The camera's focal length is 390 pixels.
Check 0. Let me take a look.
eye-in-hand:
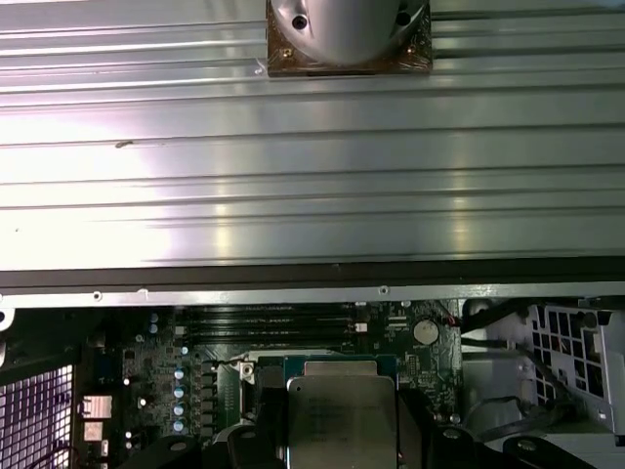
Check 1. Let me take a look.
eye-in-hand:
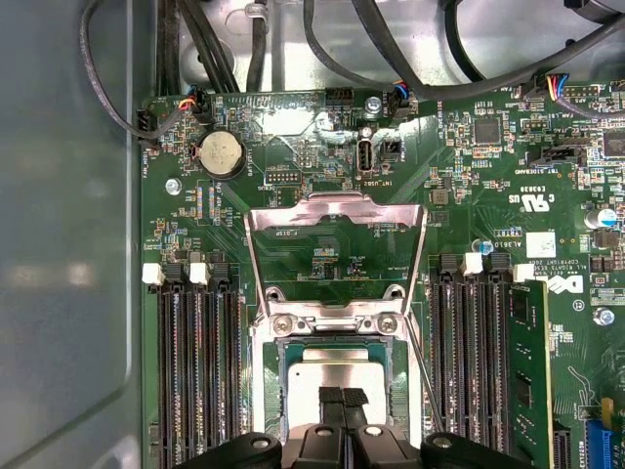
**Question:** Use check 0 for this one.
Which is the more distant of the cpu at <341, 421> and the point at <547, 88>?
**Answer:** the point at <547, 88>

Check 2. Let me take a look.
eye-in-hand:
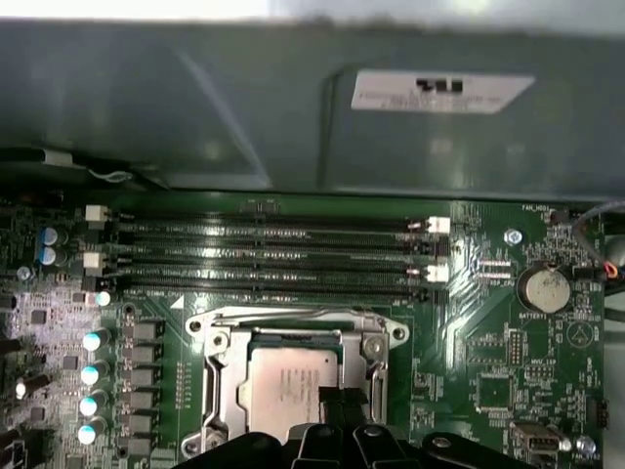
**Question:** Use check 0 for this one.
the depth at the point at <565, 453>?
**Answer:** roughly 3.8 inches

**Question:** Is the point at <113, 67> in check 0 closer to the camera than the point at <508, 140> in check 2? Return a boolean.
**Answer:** false

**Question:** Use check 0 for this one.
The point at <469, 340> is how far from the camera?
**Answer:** roughly 13.2 inches

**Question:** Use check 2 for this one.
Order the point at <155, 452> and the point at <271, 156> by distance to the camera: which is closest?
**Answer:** the point at <271, 156>

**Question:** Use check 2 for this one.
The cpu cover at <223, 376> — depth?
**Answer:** roughly 6.8 inches

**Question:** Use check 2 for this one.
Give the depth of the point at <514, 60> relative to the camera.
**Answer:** roughly 2.4 inches

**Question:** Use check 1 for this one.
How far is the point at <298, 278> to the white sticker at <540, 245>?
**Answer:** roughly 4.4 inches

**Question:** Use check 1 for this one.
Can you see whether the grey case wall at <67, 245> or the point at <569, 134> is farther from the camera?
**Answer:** the point at <569, 134>

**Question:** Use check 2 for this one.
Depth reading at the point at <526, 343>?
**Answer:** roughly 7.0 inches

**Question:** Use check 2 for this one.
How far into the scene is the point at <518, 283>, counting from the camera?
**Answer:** roughly 7.0 inches

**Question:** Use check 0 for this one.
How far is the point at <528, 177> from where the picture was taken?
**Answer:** roughly 14.2 inches

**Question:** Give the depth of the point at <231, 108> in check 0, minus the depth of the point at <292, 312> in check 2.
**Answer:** 8.0 inches

